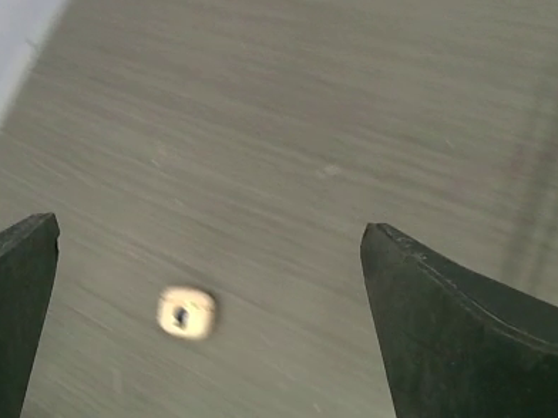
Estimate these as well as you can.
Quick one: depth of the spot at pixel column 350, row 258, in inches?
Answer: 20.6
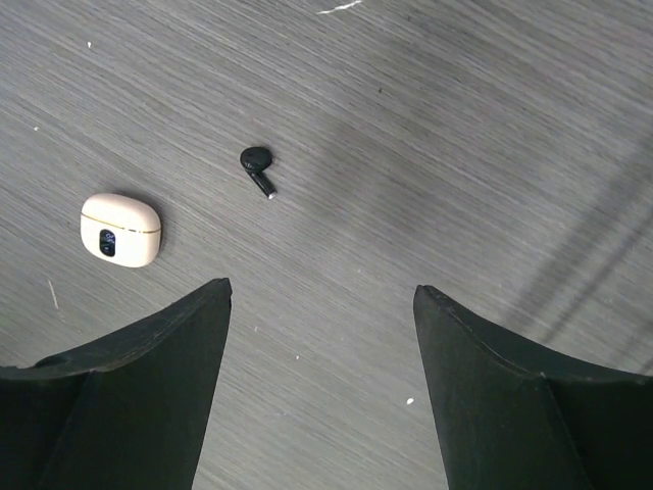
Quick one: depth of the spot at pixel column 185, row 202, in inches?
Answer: 10.2
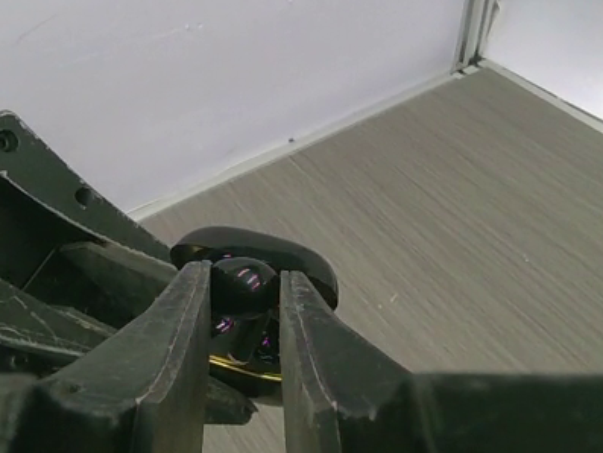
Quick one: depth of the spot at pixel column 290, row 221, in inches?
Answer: 26.3
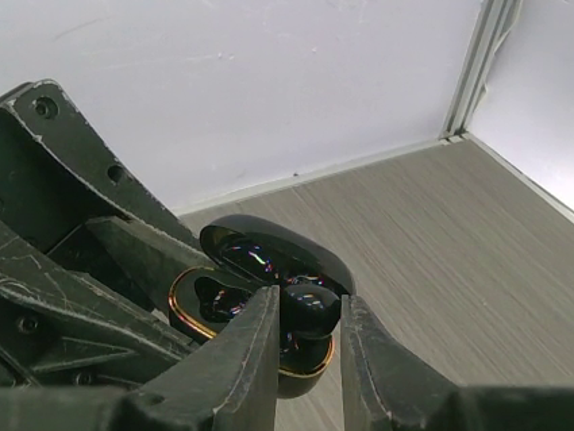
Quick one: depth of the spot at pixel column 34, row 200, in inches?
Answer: 7.6
